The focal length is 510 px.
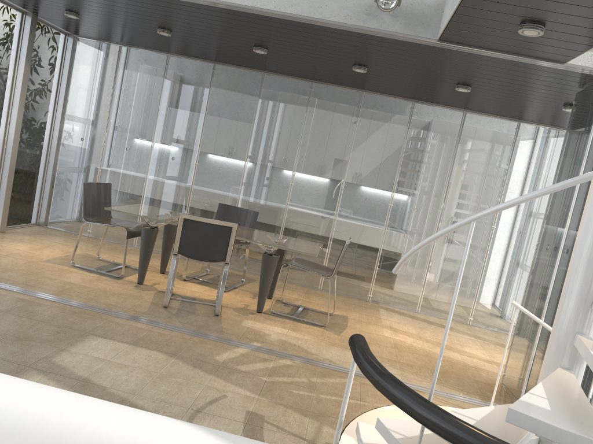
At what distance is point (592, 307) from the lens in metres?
2.63

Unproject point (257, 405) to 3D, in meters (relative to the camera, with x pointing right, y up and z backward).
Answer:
(-0.25, -1.18, -3.30)

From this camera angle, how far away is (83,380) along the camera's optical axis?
316cm

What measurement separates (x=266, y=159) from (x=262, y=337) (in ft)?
9.73

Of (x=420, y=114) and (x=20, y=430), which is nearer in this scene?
(x=20, y=430)

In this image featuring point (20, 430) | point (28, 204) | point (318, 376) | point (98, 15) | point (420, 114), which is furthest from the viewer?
point (28, 204)

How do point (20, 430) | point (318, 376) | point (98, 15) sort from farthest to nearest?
point (98, 15) > point (318, 376) > point (20, 430)

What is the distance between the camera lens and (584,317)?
2.65 metres

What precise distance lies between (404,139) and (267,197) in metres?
1.94

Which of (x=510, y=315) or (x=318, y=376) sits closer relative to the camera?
(x=318, y=376)

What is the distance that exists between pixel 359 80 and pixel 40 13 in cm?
379

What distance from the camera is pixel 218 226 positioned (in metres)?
4.77

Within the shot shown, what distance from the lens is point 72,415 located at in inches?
58.6

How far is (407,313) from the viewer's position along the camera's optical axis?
6635 mm

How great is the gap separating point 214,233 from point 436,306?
344cm

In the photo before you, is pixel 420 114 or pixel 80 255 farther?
pixel 420 114

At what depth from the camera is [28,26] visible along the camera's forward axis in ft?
20.1

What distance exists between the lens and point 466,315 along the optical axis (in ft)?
22.0

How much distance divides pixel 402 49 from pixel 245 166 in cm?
314

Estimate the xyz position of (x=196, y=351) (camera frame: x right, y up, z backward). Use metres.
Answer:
(-0.77, -1.00, -3.96)

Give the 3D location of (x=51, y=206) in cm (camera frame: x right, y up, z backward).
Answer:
(-349, 23, -730)

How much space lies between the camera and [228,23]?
468 cm

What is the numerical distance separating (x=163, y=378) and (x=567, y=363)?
2429mm
